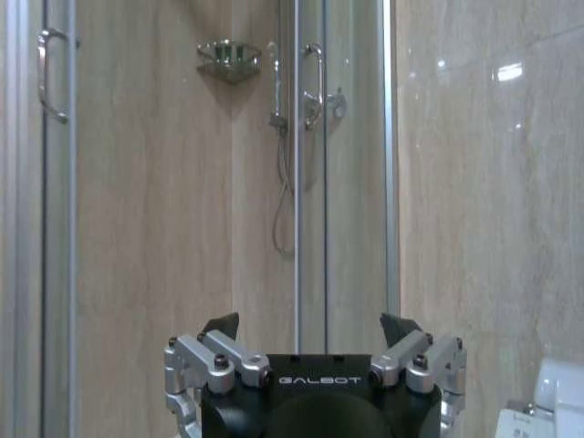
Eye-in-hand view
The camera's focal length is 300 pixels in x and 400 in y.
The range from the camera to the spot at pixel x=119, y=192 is 1135 millimetres.
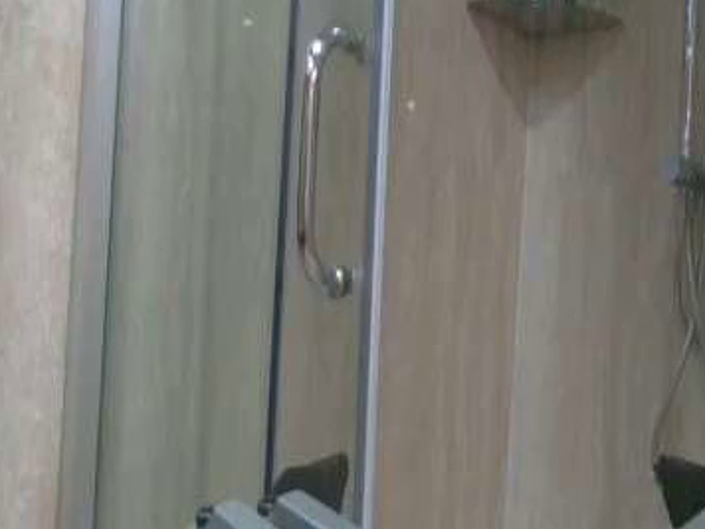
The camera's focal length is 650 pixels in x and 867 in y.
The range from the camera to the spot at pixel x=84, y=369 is 795 millimetres.
